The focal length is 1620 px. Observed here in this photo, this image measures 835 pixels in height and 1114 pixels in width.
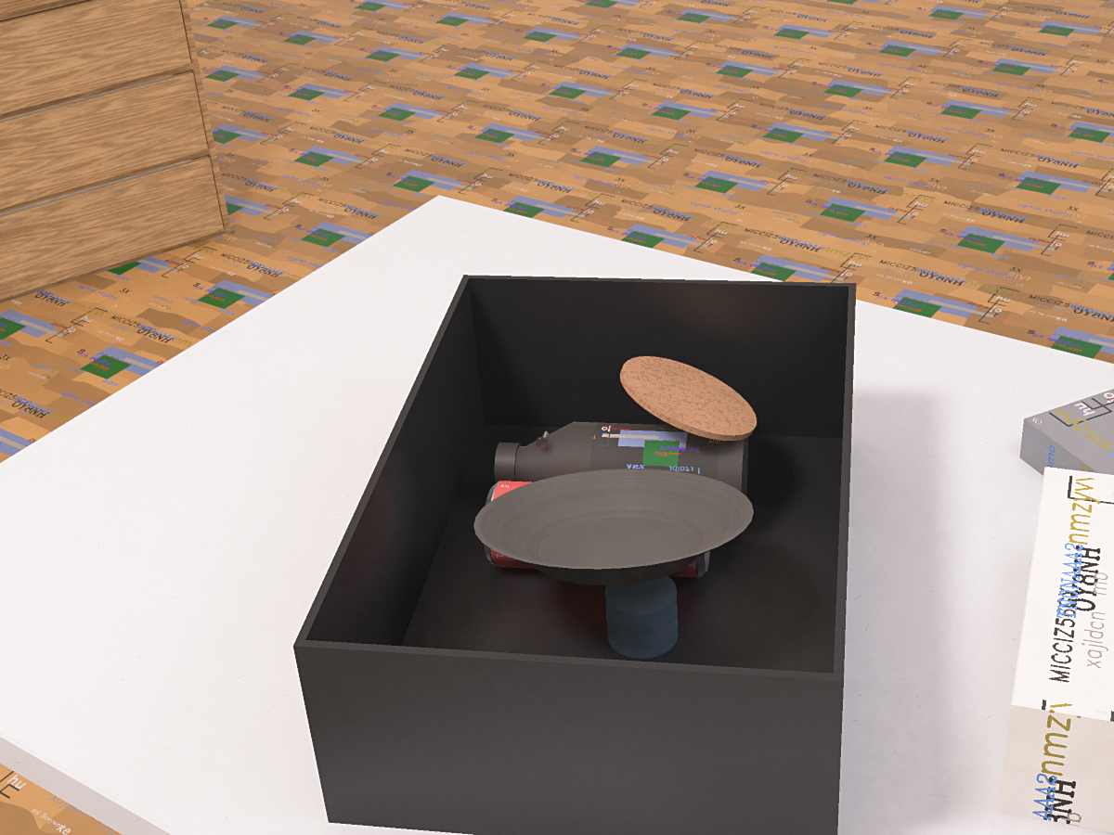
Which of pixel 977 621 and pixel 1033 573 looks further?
pixel 977 621

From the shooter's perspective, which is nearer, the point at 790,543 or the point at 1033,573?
the point at 1033,573

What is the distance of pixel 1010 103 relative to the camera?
316.9cm

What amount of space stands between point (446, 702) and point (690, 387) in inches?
12.73

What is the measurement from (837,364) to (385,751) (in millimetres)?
431

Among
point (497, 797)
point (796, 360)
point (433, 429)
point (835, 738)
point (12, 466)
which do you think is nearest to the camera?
point (835, 738)

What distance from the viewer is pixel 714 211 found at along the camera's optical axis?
2850mm

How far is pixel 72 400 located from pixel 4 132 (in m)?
0.484

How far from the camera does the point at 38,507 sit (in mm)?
1101

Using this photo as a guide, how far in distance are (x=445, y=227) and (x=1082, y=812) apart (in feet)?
2.655

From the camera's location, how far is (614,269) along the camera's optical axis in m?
1.340

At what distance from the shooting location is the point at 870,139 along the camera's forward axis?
10.059 ft

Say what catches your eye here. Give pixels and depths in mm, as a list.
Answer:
- cylinder (642, 618): 911 mm
- plate (614, 523): 949 mm

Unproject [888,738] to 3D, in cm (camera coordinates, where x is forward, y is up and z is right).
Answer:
(86.4, -17.2, 17.7)

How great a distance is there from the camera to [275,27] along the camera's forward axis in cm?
384.4

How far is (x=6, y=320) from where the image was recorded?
2.676 meters

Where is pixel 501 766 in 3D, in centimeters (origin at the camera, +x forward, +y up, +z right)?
(79.6, -17.2, -2.7)

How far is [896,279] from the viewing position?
102.16 inches
